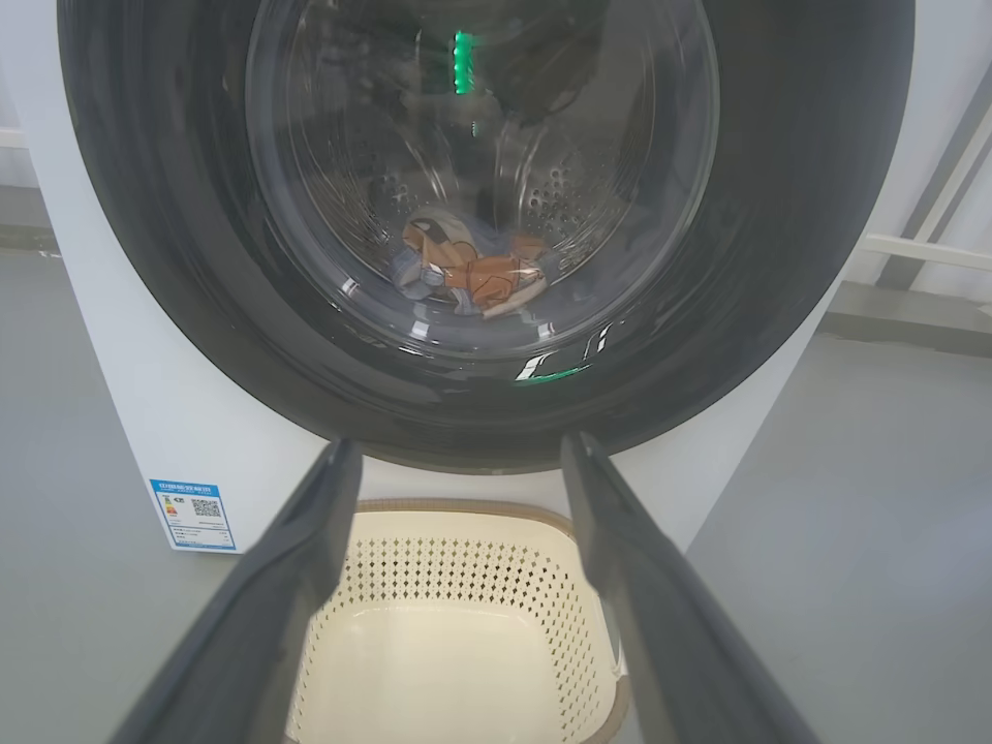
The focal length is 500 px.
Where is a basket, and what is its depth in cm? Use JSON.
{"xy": [459, 649], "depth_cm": 47.8}
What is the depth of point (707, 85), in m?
0.29
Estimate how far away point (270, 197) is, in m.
0.35
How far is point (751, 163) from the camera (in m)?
0.30
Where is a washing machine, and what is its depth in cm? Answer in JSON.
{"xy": [372, 234], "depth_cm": 39.0}
